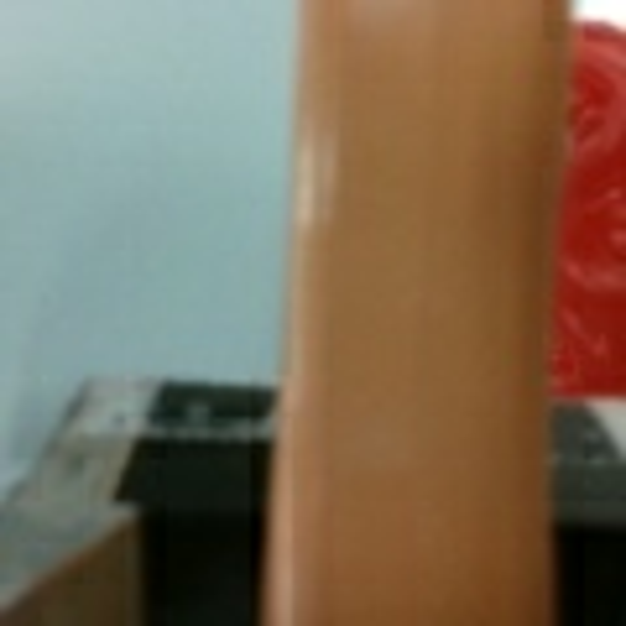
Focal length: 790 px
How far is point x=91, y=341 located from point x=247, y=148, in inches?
4 in

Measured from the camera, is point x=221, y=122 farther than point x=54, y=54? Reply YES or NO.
NO

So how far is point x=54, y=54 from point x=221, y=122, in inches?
3 in

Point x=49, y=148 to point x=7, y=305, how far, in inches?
3 in

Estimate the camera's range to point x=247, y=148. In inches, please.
9 in

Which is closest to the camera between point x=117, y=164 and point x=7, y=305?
point x=117, y=164

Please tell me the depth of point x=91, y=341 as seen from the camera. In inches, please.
11 in

